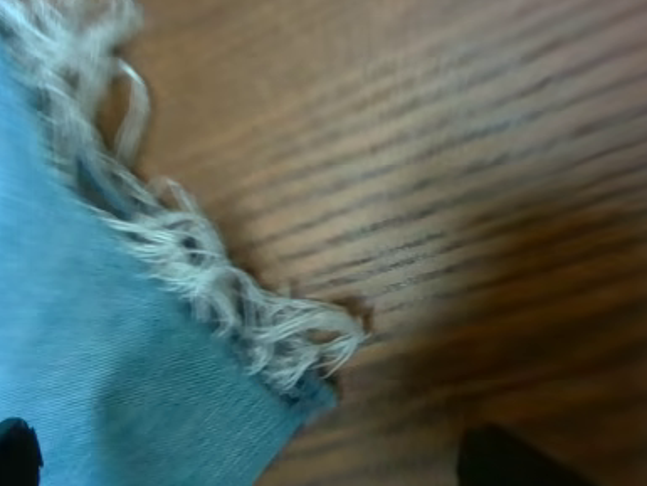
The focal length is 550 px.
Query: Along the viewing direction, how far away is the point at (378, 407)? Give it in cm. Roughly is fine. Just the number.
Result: 12
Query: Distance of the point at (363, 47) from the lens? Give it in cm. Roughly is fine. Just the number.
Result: 12
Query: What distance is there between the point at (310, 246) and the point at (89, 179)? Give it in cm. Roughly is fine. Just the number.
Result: 6
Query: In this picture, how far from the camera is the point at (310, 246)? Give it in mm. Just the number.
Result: 120
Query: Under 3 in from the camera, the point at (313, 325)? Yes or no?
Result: no
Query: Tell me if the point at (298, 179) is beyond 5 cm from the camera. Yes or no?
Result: yes
